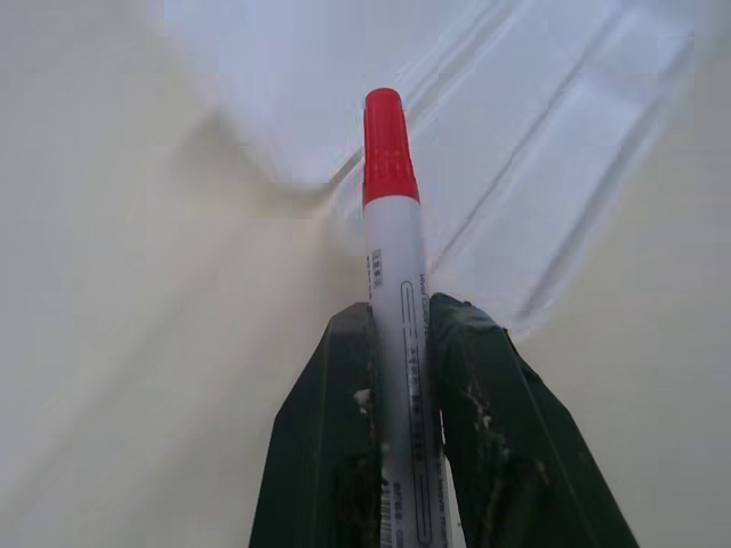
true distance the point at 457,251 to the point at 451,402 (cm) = 12
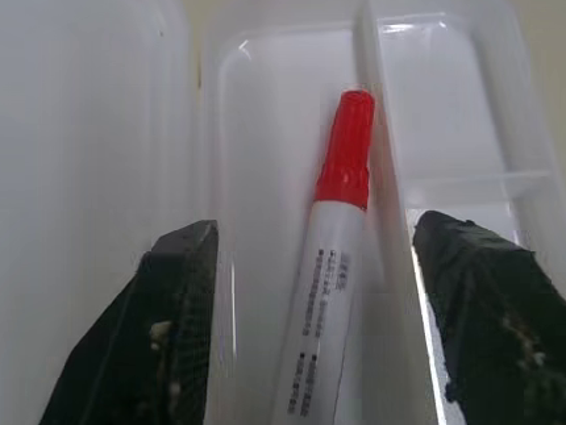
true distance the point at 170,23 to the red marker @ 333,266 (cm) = 10
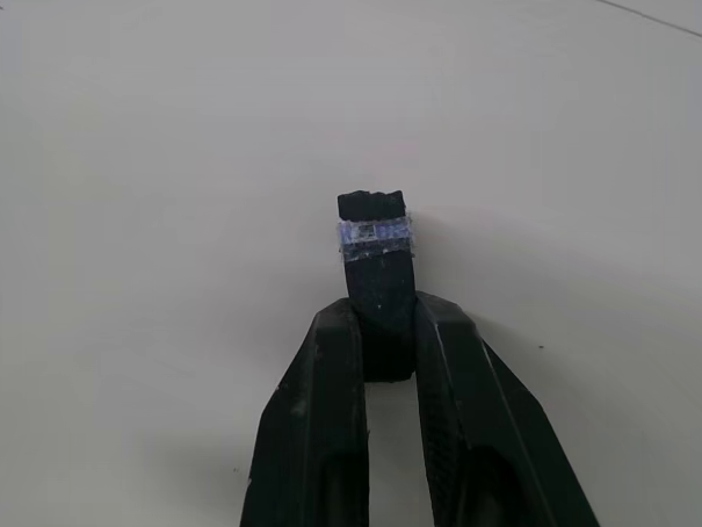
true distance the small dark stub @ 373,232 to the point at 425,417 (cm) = 4
